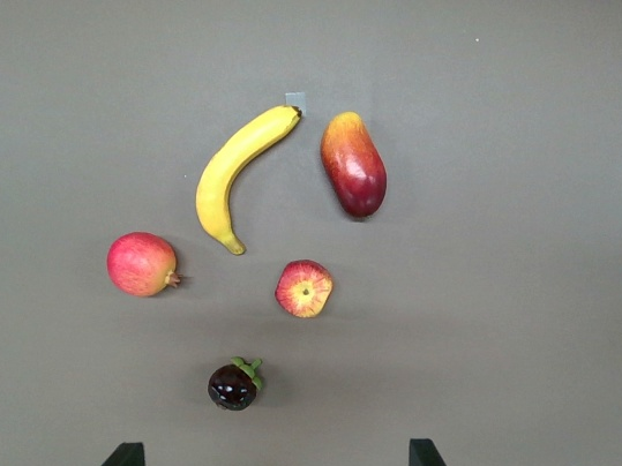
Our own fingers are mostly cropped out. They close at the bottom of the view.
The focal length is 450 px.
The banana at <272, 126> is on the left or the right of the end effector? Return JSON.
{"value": "left"}
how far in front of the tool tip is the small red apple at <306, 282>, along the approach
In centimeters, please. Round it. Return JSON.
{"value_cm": 36}
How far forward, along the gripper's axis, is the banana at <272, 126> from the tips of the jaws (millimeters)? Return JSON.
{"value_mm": 368}
